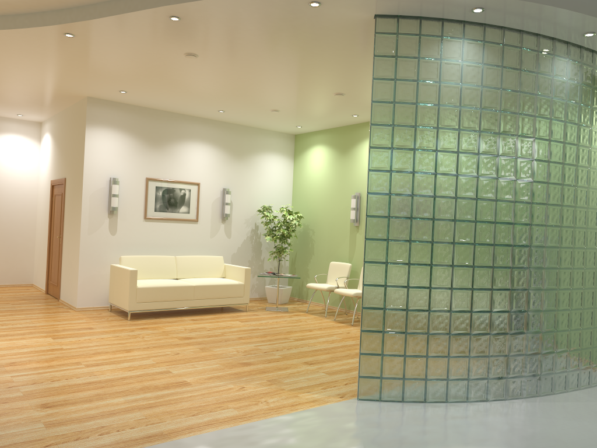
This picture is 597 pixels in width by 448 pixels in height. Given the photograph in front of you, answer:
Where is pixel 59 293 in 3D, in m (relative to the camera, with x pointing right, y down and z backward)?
(-4.09, 1.19, -8.86)

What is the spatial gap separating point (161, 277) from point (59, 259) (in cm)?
196

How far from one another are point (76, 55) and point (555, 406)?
244 inches

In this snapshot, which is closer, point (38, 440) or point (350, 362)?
point (38, 440)

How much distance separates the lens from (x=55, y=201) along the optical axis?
31.0 ft

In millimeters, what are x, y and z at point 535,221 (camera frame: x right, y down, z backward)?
(2193, -24, -4783)

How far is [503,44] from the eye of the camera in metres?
4.63

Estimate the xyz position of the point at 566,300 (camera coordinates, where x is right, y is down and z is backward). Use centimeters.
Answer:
(259, 74, -499)

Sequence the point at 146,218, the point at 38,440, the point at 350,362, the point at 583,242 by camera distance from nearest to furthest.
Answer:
the point at 38,440, the point at 583,242, the point at 350,362, the point at 146,218

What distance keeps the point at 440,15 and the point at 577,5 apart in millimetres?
1091

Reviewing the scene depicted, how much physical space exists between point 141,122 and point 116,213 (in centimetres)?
157

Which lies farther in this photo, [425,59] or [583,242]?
[583,242]

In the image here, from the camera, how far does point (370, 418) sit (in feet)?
13.4

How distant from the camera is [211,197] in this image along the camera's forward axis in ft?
31.0

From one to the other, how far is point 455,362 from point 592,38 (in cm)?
324

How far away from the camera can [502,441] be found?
3735 millimetres

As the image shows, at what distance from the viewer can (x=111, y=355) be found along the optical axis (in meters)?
5.56

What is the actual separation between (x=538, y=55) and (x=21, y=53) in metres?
5.63

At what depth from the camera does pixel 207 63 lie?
612cm

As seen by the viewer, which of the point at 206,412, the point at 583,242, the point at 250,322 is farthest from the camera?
the point at 250,322

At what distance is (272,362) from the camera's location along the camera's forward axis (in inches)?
220

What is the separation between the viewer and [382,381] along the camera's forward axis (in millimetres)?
4483
